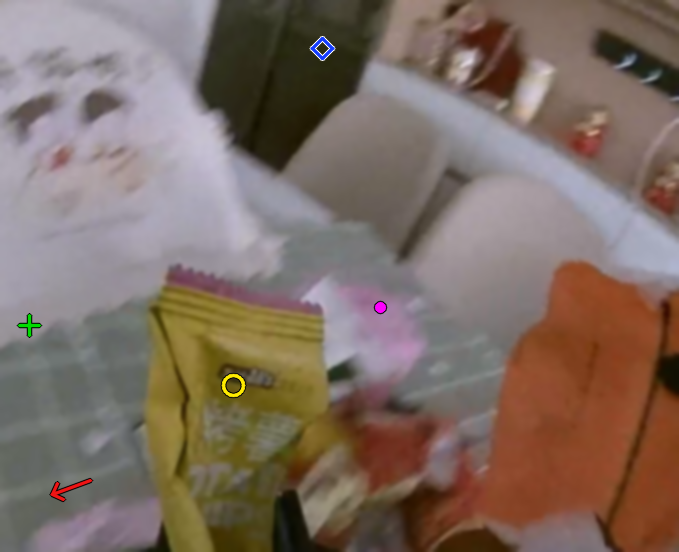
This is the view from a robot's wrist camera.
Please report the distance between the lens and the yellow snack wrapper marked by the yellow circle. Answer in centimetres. approx. 9.6 centimeters
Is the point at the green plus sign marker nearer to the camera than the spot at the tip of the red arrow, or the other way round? the spot at the tip of the red arrow
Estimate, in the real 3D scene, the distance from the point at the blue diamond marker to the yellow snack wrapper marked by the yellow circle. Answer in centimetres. approx. 170.2 centimeters
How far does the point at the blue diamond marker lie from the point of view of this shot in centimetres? approx. 162.4 centimeters
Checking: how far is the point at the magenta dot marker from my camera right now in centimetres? approx. 39.4 centimeters
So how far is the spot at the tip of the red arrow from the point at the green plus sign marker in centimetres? approx. 15.4 centimeters
